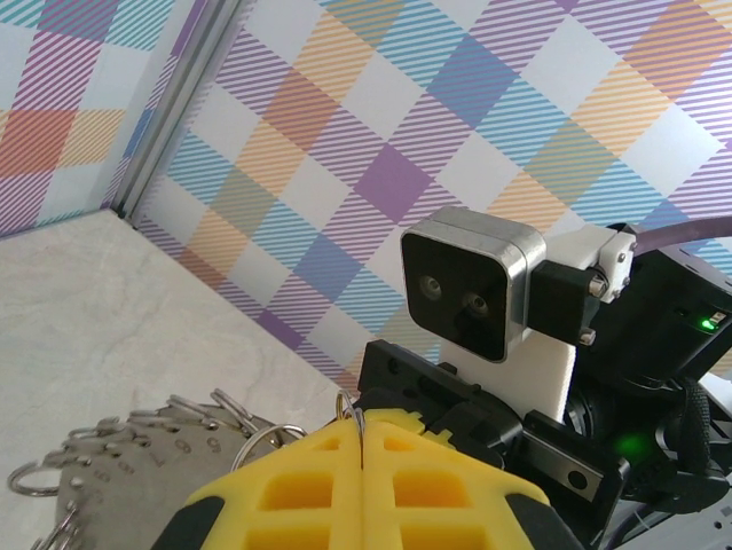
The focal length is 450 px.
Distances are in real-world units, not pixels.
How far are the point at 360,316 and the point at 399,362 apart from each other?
582mm

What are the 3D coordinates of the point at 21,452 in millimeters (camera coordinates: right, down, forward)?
(-298, 153, 380)

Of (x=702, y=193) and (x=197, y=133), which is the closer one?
(x=702, y=193)

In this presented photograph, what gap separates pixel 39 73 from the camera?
451 millimetres

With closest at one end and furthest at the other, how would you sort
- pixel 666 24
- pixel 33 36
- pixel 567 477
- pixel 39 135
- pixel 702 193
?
pixel 567 477 < pixel 33 36 < pixel 39 135 < pixel 666 24 < pixel 702 193

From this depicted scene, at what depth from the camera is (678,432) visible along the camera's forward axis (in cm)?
21.8

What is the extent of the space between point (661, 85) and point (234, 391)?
2.216 ft

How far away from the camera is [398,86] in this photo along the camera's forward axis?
632 millimetres

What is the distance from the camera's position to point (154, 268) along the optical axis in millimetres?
662

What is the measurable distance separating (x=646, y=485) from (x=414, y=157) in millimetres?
524

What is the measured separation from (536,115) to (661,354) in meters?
0.51

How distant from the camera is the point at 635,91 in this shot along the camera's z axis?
0.58 m

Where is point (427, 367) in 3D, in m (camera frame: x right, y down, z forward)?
(0.025, 0.037, 0.181)

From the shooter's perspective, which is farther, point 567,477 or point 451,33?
point 451,33

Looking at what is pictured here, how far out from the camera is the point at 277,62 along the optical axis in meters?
0.65

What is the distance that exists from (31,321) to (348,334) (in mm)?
451

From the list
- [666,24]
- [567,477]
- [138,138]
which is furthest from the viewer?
[138,138]

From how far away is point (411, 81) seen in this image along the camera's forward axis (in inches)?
24.67

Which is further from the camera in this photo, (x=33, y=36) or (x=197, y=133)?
(x=197, y=133)

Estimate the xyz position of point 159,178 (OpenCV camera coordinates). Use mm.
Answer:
(-343, -161, 739)

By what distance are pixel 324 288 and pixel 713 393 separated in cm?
56.4

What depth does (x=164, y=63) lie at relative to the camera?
2.030ft

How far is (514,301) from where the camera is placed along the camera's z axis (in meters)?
0.14
